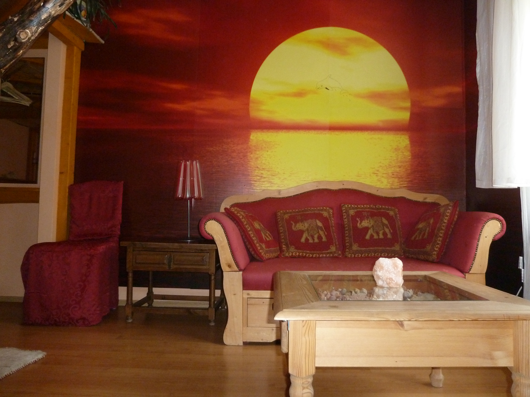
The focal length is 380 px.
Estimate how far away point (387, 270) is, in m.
1.37
